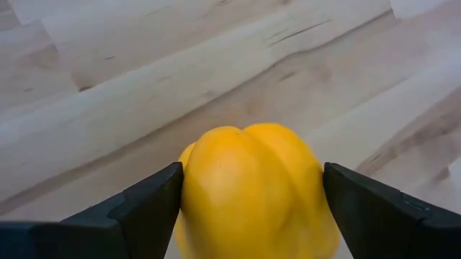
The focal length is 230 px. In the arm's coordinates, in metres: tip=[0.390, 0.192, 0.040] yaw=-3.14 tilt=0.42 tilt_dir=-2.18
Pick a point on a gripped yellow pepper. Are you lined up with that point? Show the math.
Gripped yellow pepper: at (255, 214)
Spot straight below the gripper: (254, 172)
Error right in the image: about -0.007 m
Error up in the image: about -0.012 m
Image right, in the arm's axes = (cos(yaw), sin(yaw)) = (cos(-3.14), sin(-3.14)) = (-1.000, -0.002)
Image up, in the arm's axes = (-sin(yaw), cos(yaw)) = (0.002, -1.000)
Move = error right * image right + error up * image up = -0.007 * (-1.000, -0.002) + (-0.012) * (0.002, -1.000) = (0.007, 0.012) m
Target = tip + move = (0.390, 0.192) + (0.007, 0.012) = (0.397, 0.204) m
Distance to move = sqrt(0.007^2 + 0.012^2) = 0.014 m
Lined up (within 0.02 m)? 0.014 < 0.02, so yes
